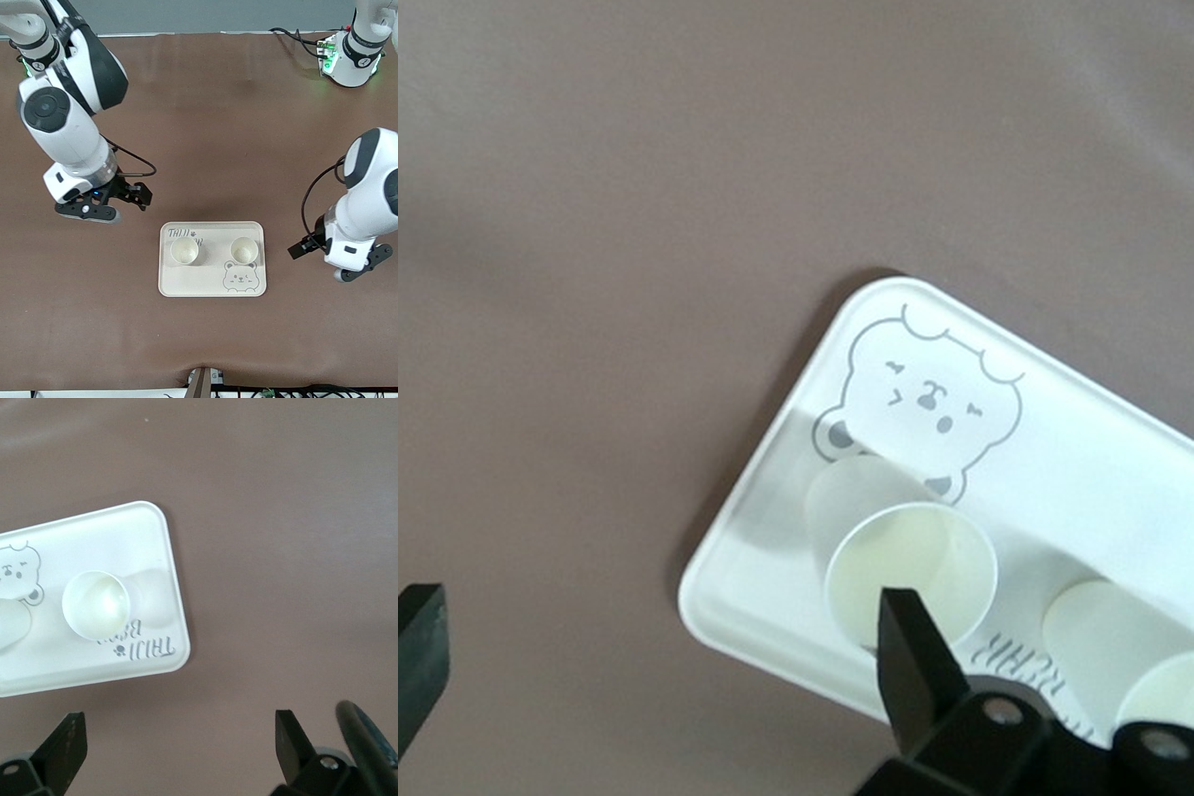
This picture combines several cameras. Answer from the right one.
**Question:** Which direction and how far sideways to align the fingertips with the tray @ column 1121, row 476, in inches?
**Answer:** Right 9.4 inches

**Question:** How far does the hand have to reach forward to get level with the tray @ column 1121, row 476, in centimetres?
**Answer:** 23.8 centimetres

